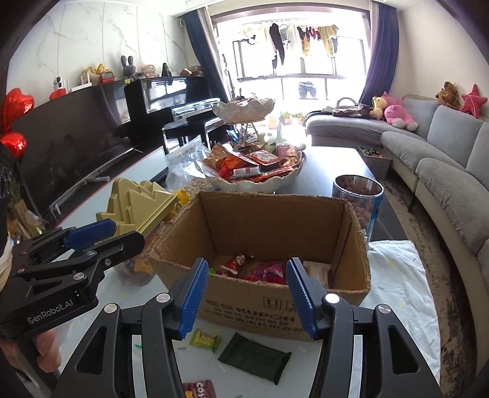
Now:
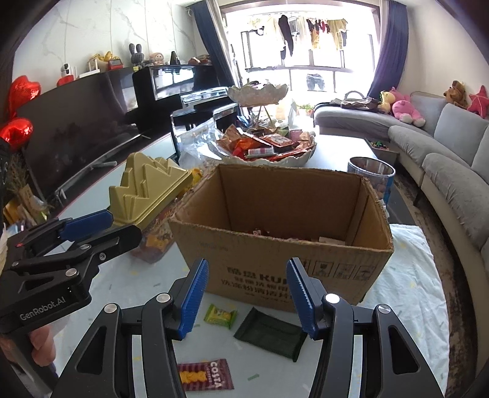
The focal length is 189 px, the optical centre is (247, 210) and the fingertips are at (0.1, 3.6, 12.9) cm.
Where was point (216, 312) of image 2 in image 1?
[201, 336]
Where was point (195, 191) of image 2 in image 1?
[174, 223]
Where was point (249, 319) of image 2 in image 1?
[233, 343]
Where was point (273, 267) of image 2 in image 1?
[248, 301]
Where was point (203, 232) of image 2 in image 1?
[179, 270]
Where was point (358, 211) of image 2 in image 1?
[341, 237]
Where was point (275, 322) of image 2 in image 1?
[257, 346]
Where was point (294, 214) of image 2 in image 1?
[277, 239]
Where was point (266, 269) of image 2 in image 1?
[242, 303]
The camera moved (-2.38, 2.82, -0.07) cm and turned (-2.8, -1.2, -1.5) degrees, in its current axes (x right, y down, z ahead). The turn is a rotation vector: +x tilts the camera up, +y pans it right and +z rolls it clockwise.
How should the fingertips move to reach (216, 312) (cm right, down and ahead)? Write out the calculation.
Match in image 1: (201, 336)
Lens distortion: too large to triangulate
Depth by eye ≈ 24.1 cm
Right of the camera ≈ -4.4 cm
Down from the camera ≈ 14.6 cm
From the fingertips = (right, down, depth) − fingertips = (-4.4, 14.6, 24.1) − (0.1, 3.6, 12.9) = (-4.5, 11.0, 11.2) cm
If I closed now, would that point be between the fingertips? no
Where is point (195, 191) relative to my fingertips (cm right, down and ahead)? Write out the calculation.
Match in image 1: (174, 223)
Lens distortion: small
Without the rotation = (174, 223) rotated by (2.8, 1.2, 1.5) degrees = (178, 212)
Parallax in y = 212 − 191 = 21 px
Pixels from centre = 212 − 210 = 2 px
Depth = (focal length × move down − pixels from centre × move ahead) ÷ parallax = (189 × 2.82 − 2 × (-0.07)) ÷ 21 = (532.98 − (-0.14)) ÷ 21 = 533.12 ÷ 21 = 25.4 cm
Right of the camera ≈ -7.2 cm
Down from the camera ≈ -2.6 cm
From the fingertips = (right, down, depth) − fingertips = (-7.2, -2.6, 25.4) − (0.1, 3.6, 12.9) = (-7.3, -6.2, 12.5) cm
If I closed now, would that point be between the fingertips? no
